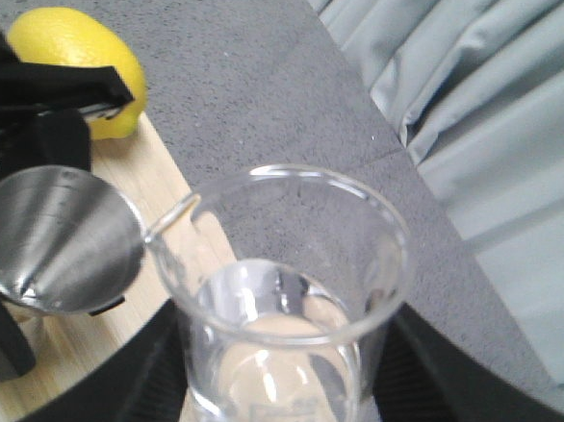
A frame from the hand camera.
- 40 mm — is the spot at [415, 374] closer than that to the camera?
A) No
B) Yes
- A
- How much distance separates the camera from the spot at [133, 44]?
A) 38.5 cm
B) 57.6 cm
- A
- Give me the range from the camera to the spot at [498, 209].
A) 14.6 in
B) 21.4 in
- B
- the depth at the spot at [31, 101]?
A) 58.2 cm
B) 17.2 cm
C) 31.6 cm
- B
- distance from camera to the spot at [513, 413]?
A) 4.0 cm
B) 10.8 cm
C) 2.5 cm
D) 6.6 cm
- D
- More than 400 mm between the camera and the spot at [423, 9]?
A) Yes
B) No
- A
